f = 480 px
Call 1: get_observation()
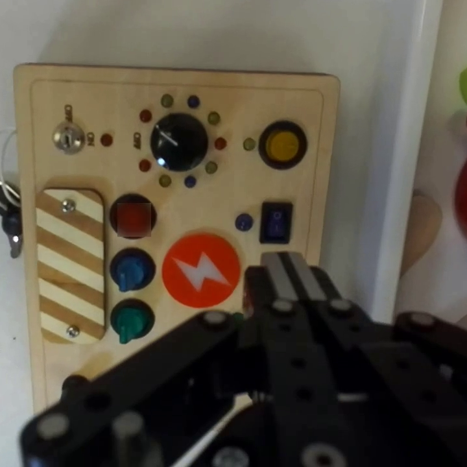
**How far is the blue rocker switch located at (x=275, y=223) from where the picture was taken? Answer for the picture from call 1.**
236 millimetres

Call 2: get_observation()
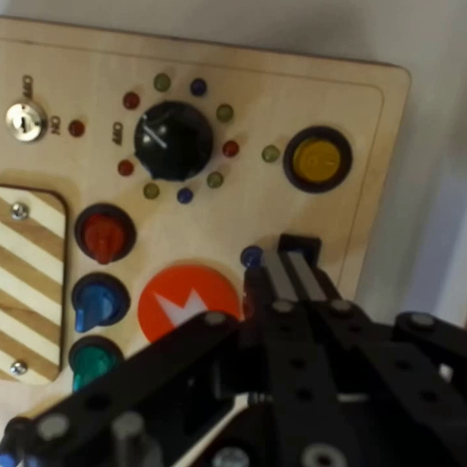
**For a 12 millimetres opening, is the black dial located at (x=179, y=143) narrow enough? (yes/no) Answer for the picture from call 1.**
No

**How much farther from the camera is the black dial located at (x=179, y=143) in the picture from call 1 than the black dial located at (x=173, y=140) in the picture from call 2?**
61 millimetres

